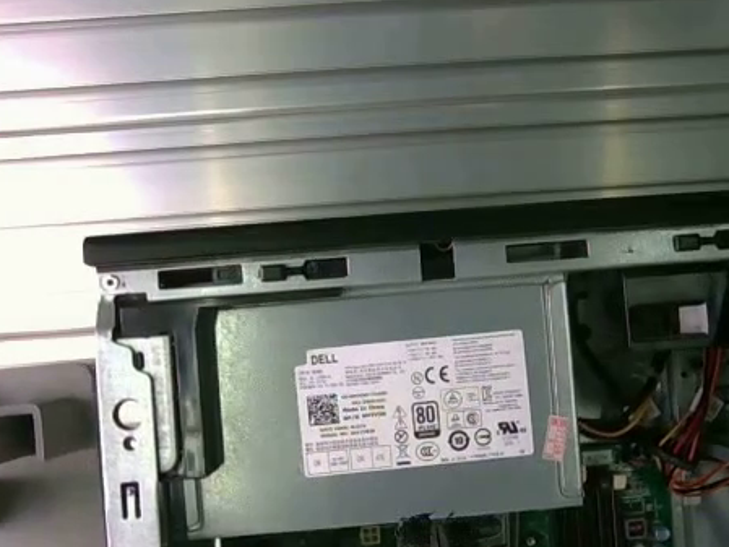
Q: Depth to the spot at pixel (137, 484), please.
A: 19.6 centimeters
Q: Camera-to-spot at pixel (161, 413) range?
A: 19.9 centimeters
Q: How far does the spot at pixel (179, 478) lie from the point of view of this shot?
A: 20.3 centimeters
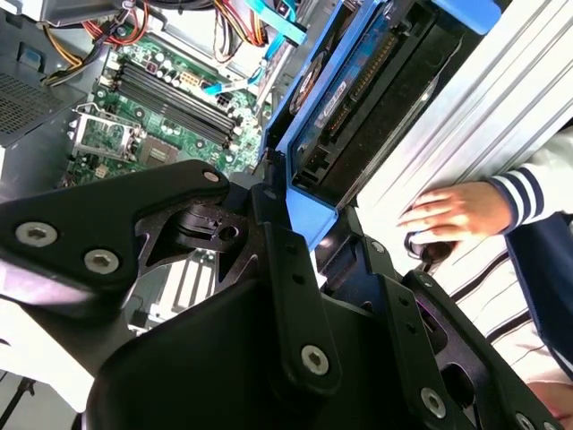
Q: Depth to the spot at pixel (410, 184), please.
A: 48.1 centimeters
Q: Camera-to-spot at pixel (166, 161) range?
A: 43.3 centimeters
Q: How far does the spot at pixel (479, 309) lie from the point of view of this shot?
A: 63.8 centimeters
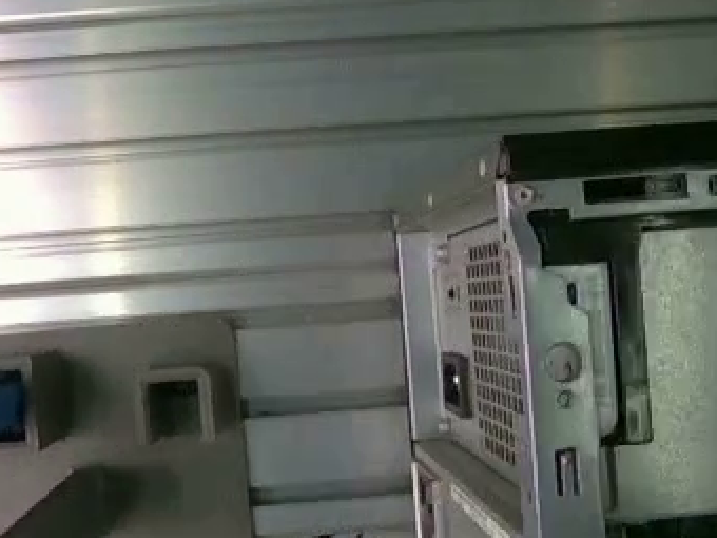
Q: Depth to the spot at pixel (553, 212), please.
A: 21.2 centimeters
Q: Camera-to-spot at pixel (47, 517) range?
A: 26.7 centimeters
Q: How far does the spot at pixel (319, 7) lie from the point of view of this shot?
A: 37.7 centimeters
